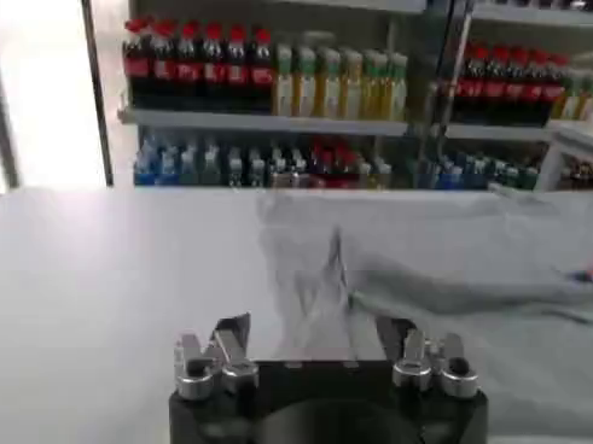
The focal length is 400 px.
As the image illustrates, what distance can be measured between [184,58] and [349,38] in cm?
65.4

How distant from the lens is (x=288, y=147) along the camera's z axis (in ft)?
4.706

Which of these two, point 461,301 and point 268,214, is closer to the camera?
point 461,301

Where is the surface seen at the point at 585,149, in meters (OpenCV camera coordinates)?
(0.783, -0.198, 1.086)

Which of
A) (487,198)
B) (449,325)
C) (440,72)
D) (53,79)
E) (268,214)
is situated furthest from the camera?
(53,79)

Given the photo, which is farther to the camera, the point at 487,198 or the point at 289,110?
the point at 289,110

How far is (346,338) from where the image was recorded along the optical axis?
0.880ft

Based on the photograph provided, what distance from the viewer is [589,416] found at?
225 mm

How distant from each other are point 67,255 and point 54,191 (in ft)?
0.521

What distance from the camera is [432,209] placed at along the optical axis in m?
0.492

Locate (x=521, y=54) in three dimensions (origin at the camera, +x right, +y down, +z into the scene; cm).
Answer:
(75.5, -56.2, 134.7)

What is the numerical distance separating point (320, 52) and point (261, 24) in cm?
29.3

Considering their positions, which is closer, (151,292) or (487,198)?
(151,292)

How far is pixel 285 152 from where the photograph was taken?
1390 mm

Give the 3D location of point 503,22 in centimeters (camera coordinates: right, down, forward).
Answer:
(76.0, -73.6, 147.6)

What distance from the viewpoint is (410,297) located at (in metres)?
0.316

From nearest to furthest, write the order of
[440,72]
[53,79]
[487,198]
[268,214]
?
[268,214] < [487,198] < [440,72] < [53,79]

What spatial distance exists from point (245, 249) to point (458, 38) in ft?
3.261

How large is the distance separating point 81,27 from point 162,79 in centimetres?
75.4

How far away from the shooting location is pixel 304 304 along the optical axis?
30.7 cm

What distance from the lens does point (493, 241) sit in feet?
1.413

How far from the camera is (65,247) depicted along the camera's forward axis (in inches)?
13.88

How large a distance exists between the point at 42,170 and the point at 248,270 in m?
1.863
